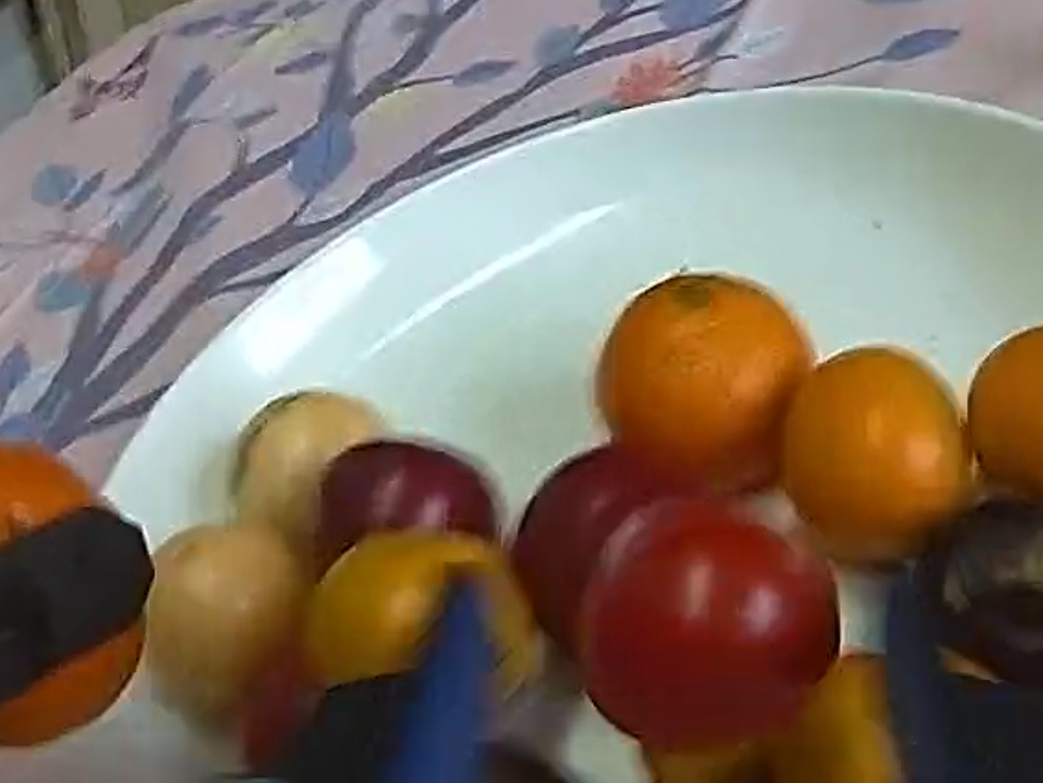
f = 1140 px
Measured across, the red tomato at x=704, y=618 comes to 3 centimeters.
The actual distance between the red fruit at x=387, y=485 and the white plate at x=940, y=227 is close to 14 centimeters.
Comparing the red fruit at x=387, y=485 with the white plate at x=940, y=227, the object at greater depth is the white plate.
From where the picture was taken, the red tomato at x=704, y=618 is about 12 centimeters away.
